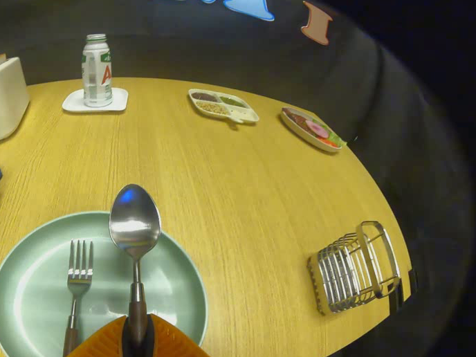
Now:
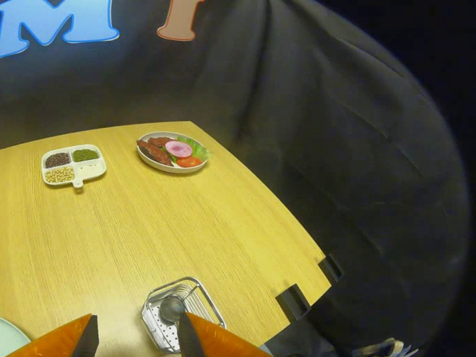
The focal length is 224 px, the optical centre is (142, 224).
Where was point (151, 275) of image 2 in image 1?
[314, 225]
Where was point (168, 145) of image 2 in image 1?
[307, 122]
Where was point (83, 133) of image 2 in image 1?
[222, 88]
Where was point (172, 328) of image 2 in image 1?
[335, 282]
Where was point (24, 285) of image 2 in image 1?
[177, 196]
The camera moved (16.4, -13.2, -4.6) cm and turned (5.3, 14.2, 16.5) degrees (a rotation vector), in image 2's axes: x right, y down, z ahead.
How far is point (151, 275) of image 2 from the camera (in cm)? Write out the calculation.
In image 1: (314, 225)
Lens distortion: too large to triangulate
Estimated depth ≈ 36.5 cm
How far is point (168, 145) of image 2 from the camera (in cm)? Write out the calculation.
In image 1: (307, 122)
Lens distortion: too large to triangulate
Estimated depth ≈ 61.4 cm
